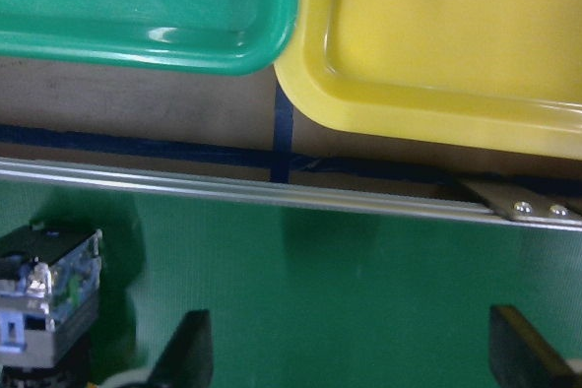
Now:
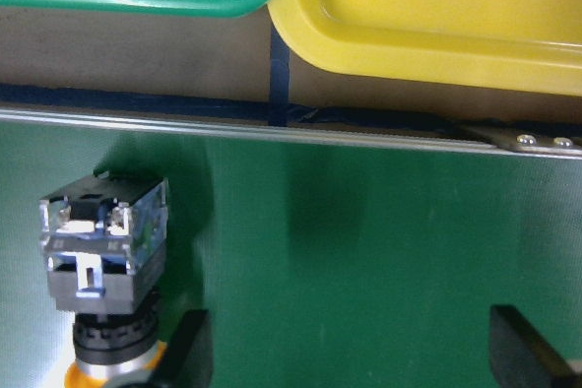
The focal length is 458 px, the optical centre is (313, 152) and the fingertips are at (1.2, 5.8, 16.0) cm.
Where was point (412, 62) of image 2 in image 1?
[413, 123]
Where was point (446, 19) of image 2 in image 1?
[449, 77]
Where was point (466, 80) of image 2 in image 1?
[467, 141]
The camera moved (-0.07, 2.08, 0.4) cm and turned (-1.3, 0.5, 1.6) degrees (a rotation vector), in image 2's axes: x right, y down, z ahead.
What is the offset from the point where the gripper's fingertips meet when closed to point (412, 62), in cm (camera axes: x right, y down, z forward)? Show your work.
Match in image 1: (413, 123)
Lens distortion: small
With the camera's turn undone = (413, 123) rotated by (1.3, -0.5, -1.6) degrees = (408, 110)
Disparity in y = 110 - 62 = 48 px
Pixels from centre = 110 - 152 = -42 px
Depth = (focal length × move down - pixels from centre × move ahead) / disparity = (458 × 2.08 - (-42) × 0.4) / 48 = (952.64 - (-16.8)) / 48 = 969.44 / 48 = 20.2 cm
Right of the camera = (x - centre x) × depth / focal length = (412 - 313) × 20.2 / 458 = 4.4 cm
Down from the camera = (y - centre y) × depth / focal length = (62 - 152) × 20.2 / 458 = -4.0 cm
Offset = (right, down, depth) - fingertips = (4.4, -4.0, 20.2) - (1.2, 5.8, 16.0) = (3.2, -9.8, 4.2) cm
Between the fingers? no
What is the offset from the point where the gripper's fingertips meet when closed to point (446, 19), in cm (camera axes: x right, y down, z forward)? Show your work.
Match in image 1: (449, 77)
Lens distortion: small
With the camera's turn undone = (449, 77) rotated by (1.3, -0.5, -1.6) degrees = (443, 63)
Disparity in y = 63 - 19 = 44 px
Pixels from centre = 63 - 152 = -89 px
Depth = (focal length × move down - pixels from centre × move ahead) / disparity = (458 × 2.08 - (-89) × 0.4) / 44 = (952.64 - (-35.6)) / 44 = 988.24 / 44 = 22.5 cm
Right of the camera = (x - centre x) × depth / focal length = (446 - 313) × 22.5 / 458 = 6.5 cm
Down from the camera = (y - centre y) × depth / focal length = (19 - 152) × 22.5 / 458 = -6.5 cm
Offset = (right, down, depth) - fingertips = (6.5, -6.5, 22.5) - (1.2, 5.8, 16.0) = (5.3, -12.3, 6.5) cm
Between the fingers? no
